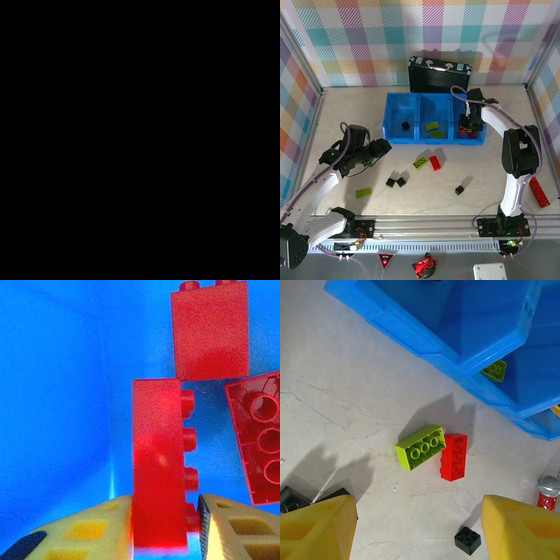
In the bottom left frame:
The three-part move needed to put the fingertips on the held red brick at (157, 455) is 0.3 centimetres left, 2.7 centimetres up and 0.3 centimetres back.
